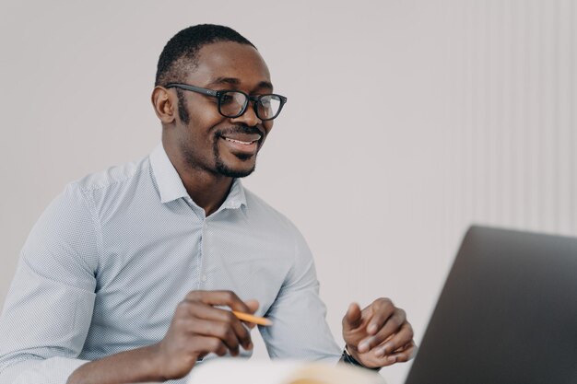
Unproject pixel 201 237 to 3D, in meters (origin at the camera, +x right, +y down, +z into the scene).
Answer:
(-0.20, 0.10, 1.56)

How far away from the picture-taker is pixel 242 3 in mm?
3002

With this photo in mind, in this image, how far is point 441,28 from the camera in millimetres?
3000

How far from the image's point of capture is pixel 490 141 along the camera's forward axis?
9.64ft

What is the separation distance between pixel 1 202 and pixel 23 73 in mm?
524

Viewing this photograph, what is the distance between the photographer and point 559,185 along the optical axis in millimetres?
2865

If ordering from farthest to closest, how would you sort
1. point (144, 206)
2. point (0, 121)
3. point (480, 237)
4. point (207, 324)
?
point (0, 121), point (144, 206), point (207, 324), point (480, 237)

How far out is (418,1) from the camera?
3.03 metres

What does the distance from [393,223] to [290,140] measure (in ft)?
1.92

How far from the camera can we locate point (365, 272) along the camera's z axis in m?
3.00

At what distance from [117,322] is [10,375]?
12.9 inches

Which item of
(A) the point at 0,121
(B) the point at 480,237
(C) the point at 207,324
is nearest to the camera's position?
(B) the point at 480,237

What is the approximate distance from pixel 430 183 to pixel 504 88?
0.52 meters

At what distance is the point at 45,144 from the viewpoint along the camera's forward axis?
272cm

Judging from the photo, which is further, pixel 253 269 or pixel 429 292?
pixel 429 292

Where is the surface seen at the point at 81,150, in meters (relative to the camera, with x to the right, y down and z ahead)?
(-0.85, -0.17, 2.77)

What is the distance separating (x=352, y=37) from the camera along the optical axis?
3.03 meters

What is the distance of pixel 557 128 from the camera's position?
2871 mm

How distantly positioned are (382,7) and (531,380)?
2.51 metres

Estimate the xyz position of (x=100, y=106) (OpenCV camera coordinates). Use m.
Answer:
(-0.78, -0.36, 2.81)

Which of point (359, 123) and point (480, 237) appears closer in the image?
point (480, 237)

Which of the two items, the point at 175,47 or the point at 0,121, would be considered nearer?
the point at 175,47

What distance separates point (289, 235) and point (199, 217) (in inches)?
10.1
